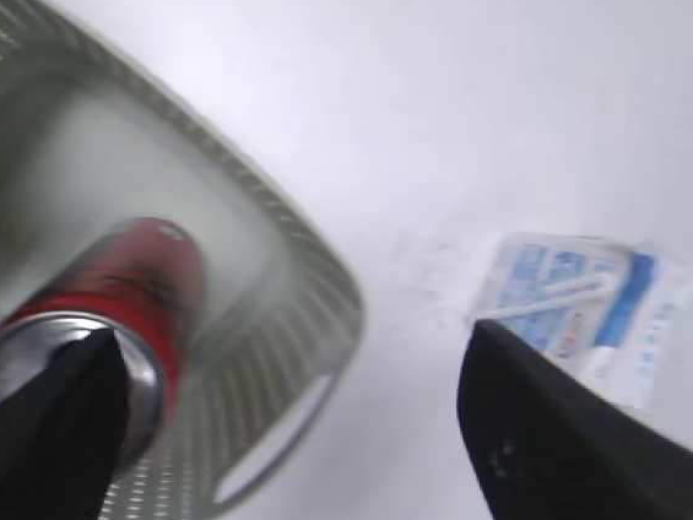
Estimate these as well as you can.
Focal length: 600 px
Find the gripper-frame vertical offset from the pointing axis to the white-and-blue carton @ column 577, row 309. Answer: down 5.3 cm
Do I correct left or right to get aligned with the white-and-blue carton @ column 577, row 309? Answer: right
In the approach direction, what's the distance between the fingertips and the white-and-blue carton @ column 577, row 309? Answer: roughly 11.3 cm
